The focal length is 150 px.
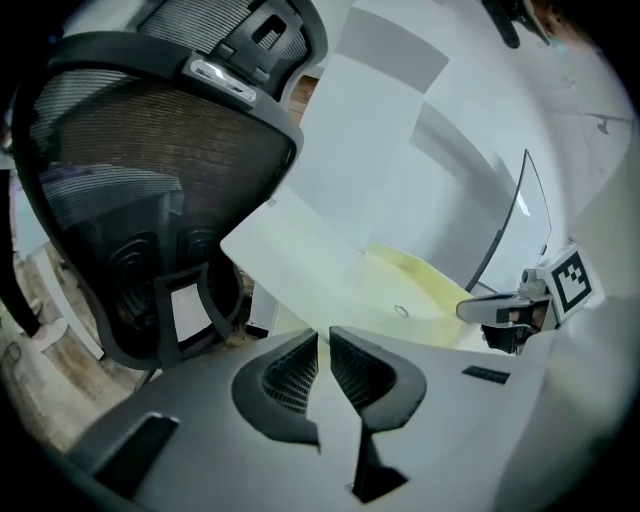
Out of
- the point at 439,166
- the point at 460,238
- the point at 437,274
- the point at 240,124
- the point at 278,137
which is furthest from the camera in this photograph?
the point at 460,238

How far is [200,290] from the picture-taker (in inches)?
12.06

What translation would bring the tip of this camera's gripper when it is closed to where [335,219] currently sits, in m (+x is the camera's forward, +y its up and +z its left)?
(0.472, 0.190, -0.050)

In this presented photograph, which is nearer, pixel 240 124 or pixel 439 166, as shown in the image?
pixel 240 124

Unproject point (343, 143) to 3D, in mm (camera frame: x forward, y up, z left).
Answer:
(467, 398, -81)

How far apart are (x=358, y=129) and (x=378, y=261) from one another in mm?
475

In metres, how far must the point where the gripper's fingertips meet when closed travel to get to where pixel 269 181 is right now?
0.351

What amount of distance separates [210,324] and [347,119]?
2.709 ft

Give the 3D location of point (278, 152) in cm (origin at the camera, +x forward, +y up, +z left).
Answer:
(28.0, 21.7, 9.0)

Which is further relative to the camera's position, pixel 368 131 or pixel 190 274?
pixel 368 131

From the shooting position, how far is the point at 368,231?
60.7 centimetres

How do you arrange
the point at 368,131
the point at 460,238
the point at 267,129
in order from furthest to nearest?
the point at 460,238, the point at 368,131, the point at 267,129

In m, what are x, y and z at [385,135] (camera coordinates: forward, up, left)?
(0.452, 0.445, -0.242)

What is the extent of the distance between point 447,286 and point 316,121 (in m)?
0.665

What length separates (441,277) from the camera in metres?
0.351

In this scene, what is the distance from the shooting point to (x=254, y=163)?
259 millimetres

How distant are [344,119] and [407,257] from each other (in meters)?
0.526

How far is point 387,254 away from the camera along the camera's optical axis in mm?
434

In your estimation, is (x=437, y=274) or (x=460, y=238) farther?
(x=460, y=238)

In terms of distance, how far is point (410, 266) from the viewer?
445mm

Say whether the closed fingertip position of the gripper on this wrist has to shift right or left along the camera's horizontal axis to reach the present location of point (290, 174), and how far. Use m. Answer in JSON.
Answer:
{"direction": "left", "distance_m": 0.118}

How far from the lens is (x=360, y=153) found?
1.582ft

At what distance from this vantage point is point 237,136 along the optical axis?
7.24 inches

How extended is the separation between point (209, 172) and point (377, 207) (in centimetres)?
55.3

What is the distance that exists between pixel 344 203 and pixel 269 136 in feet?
1.245

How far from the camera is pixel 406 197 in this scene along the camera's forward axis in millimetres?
717
